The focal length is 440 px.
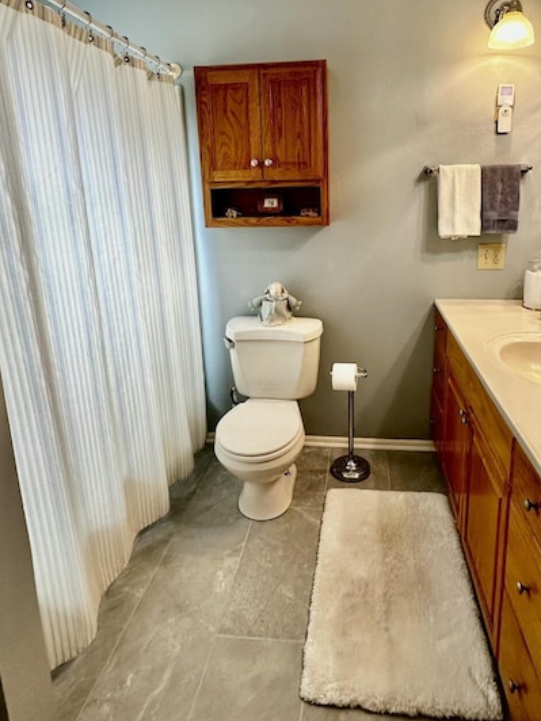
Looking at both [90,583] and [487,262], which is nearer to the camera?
[90,583]

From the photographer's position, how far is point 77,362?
1.48 m

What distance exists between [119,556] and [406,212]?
186cm

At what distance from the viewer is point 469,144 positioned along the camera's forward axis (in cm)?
180

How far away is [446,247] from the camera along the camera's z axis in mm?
1992

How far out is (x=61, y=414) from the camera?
1424mm

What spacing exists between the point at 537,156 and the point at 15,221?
206 cm

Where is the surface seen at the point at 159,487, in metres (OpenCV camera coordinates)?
(-0.45, 0.50, 2.06)

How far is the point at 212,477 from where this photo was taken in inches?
94.7

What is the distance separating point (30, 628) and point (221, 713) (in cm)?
62

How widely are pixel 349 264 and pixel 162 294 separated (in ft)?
2.97

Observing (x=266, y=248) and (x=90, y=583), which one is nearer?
(x=90, y=583)

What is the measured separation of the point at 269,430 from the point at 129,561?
2.38 ft

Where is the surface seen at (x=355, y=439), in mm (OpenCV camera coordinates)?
(489, 401, 2487)

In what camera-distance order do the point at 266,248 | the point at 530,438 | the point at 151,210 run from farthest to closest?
the point at 266,248, the point at 151,210, the point at 530,438

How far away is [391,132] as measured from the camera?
1.85 m

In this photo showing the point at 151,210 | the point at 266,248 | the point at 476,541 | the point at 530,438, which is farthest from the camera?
the point at 266,248

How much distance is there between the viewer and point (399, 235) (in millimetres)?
2015

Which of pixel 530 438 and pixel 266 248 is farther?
pixel 266 248

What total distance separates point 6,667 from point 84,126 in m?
1.42

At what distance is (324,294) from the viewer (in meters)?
2.20

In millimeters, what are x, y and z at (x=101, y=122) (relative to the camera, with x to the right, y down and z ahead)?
(-584, -839, 1455)

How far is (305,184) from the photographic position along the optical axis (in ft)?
6.20
